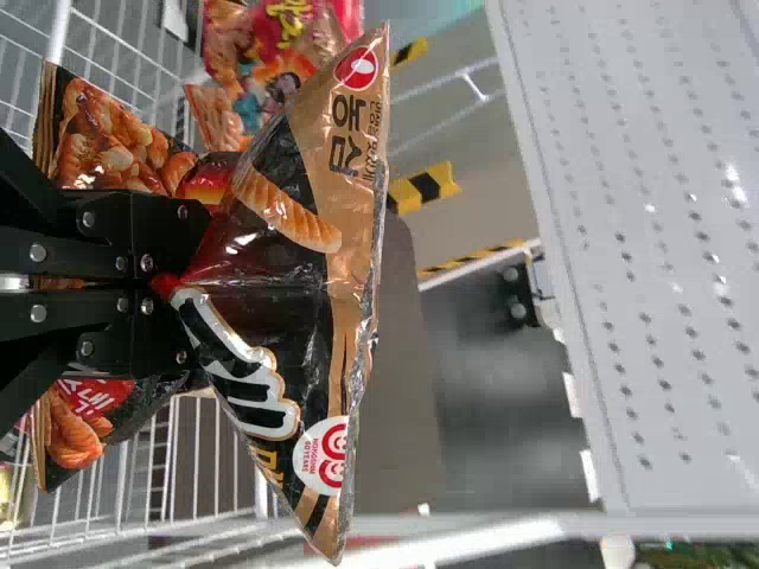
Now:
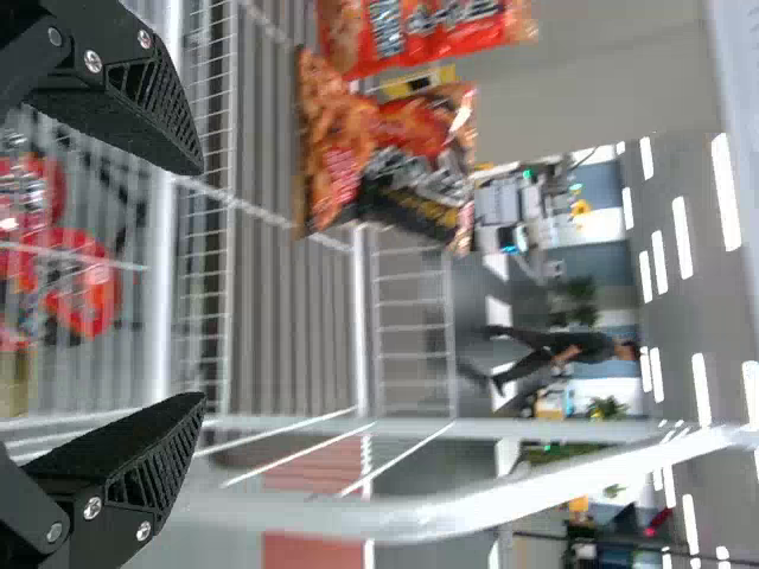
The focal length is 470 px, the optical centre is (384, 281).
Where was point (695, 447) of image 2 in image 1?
[494, 539]
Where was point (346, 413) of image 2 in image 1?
[246, 514]
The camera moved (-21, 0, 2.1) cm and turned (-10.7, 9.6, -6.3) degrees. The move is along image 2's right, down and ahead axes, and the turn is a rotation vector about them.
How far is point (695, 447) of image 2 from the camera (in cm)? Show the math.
Match in image 1: (494, 539)
Lens distortion: small
Without the rotation = (494, 539) rotated by (10.7, -9.6, 6.3) degrees = (387, 436)
Shift in x = 387 - 695 = -308 px
Pixels from centre = 387 - 384 = 3 px
Depth = (focal length * move right - pixels from centre * move ahead) / shift = (470 * (-21) - 3 * 2.1) / (-308) = (-9870 - 6.3) / (-308) = -9876.3 / (-308) = 32.1 cm
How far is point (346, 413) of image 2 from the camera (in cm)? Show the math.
Match in image 1: (246, 514)
Lens distortion: small
Without the rotation = (246, 514) rotated by (10.7, -9.6, 6.3) degrees = (148, 404)
Shift in x = 148 - 346 = -198 px
Pixels from centre = 148 - 384 = -236 px
Depth = (focal length * move right - pixels from centre * move ahead) / shift = (470 * (-21) - (-236) * 2.1) / (-198) = (-9870 - (-495.6)) / (-198) = -9374.4 / (-198) = 47.3 cm
